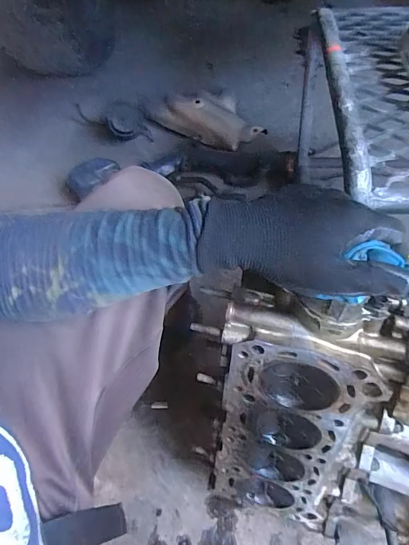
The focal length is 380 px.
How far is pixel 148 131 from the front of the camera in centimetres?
115.7

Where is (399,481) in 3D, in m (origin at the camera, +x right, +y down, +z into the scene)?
(0.236, 0.244, 0.506)

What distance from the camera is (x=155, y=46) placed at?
4.515ft

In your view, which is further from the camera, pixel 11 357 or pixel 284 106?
pixel 284 106

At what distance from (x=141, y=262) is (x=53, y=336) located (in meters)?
0.14

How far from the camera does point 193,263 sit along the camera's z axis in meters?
0.30

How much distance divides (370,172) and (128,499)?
650 mm

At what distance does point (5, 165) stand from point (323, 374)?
4.561 ft

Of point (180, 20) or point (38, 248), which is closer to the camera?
point (38, 248)

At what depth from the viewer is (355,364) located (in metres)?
0.36

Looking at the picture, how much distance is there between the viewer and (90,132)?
127.8 cm

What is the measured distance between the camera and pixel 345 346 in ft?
1.20

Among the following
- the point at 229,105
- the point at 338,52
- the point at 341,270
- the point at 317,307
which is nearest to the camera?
the point at 341,270

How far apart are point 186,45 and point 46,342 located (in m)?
1.41

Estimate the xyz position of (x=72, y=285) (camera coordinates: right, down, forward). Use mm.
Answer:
(-107, 7, 313)

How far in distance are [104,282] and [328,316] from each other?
196 mm

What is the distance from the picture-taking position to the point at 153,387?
0.78 meters

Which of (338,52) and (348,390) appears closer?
(348,390)

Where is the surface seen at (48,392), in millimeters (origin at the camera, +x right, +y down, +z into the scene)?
(-156, 115, 404)

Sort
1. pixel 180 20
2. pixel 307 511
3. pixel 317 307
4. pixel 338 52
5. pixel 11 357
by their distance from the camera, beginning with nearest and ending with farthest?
pixel 317 307 < pixel 11 357 < pixel 338 52 < pixel 307 511 < pixel 180 20

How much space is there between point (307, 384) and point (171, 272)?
0.20 m

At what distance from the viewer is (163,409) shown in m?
0.77

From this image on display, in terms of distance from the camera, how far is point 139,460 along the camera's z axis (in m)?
0.73
